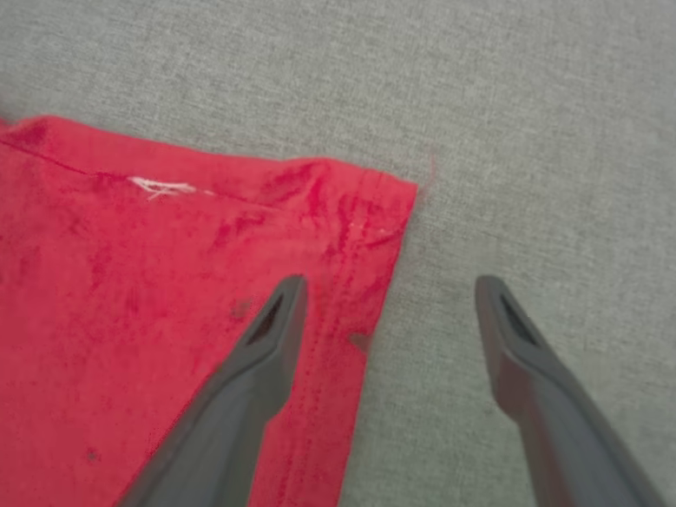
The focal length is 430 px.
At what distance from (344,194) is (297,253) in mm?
25

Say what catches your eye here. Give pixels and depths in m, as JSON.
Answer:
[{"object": "red cloth", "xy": [6, 319], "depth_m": 0.133}]

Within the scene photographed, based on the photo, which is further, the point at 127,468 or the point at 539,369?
the point at 127,468

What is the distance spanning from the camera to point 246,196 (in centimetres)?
14.0

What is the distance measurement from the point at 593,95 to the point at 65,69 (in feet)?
0.649

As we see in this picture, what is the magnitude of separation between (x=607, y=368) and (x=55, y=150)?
19.8 cm

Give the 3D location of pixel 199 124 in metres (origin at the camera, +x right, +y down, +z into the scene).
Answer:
(-0.047, -0.044, 0.152)

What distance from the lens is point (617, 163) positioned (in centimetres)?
15.5

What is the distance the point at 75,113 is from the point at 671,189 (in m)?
0.222

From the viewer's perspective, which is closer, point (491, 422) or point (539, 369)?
point (539, 369)

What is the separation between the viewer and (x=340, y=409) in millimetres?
131

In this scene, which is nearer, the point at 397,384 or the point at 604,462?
the point at 604,462

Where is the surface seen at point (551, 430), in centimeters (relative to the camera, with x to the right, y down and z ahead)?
(3.5, 2.9, 6.5)

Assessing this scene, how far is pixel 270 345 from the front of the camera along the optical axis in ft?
0.277

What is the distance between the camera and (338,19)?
0.538 feet

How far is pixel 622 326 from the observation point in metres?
0.141

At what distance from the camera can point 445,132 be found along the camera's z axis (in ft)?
0.508

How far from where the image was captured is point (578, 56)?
16.6cm
